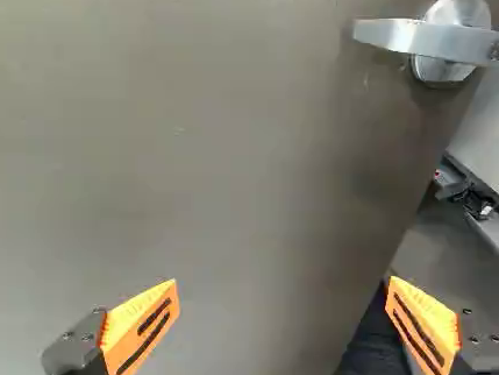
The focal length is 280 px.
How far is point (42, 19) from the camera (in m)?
0.210
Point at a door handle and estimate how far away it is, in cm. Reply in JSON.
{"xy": [449, 42], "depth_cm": 22.7}
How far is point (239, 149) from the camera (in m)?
0.309
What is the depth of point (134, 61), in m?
0.239
